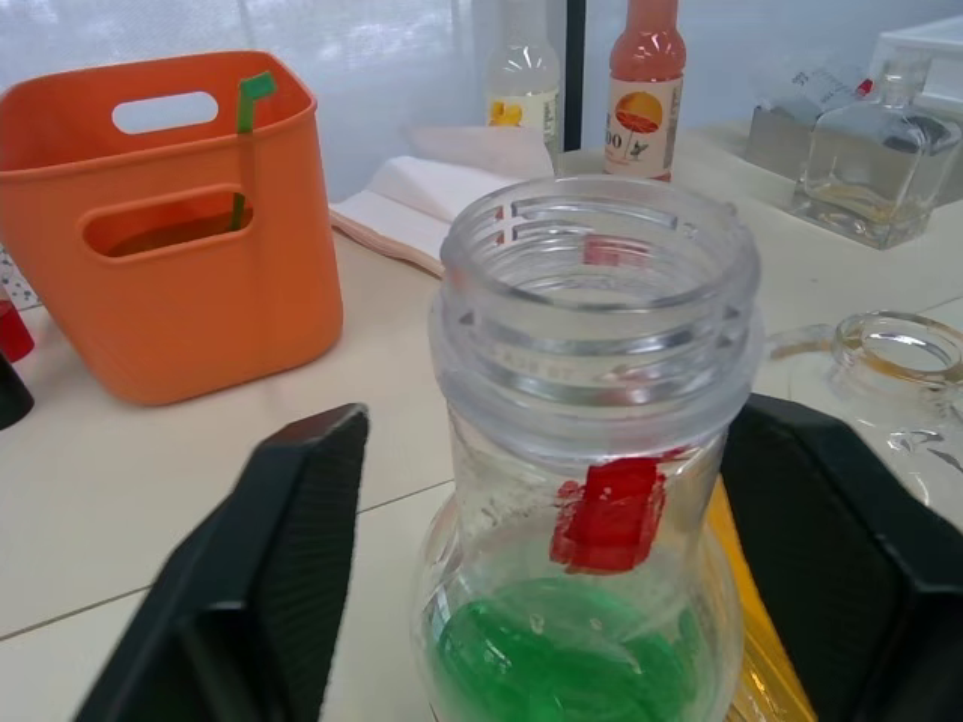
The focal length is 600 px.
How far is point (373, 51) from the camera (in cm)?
60.3
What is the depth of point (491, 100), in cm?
49.3
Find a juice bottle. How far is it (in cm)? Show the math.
Pixel: (647, 60)
Opposite edges: (611, 83), (680, 91)
Size in pixels = √((680 − 611)² + (91 − 83)²) = 69 px
Physical size ≈ 5.8 cm
Depth = focal length × physical size ÷ size in pixels = 600 × 5.8 ÷ 69 = 50.4 cm
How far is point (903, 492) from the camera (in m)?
0.064
